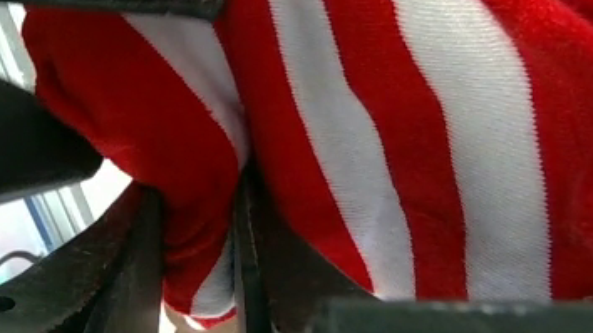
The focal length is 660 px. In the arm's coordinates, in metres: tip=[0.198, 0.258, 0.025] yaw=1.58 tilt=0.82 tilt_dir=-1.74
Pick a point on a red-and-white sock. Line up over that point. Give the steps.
Red-and-white sock: at (463, 117)
Spot straight below the gripper: (256, 141)
Error right in the image ≈ 0.050 m
Error up in the image ≈ 0.051 m
Image right, in the arm's axes = (cos(yaw), sin(yaw)) = (cos(1.58), sin(1.58)) = (-0.009, 1.000)
Image up, in the arm's axes = (-sin(yaw), cos(yaw)) = (-1.000, -0.009)
Move = error right × image right + error up × image up = 0.050 × (-0.009, 1.000) + 0.051 × (-1.000, -0.009) = (-0.051, 0.050) m
Target = tip + move = (0.198, 0.258) + (-0.051, 0.050) = (0.147, 0.308) m
Distance to move = √((-0.051)² + 0.050²) = 0.071 m
Lined up before moving (within 0.02 m)? 0.071 ≥ 0.02, so no
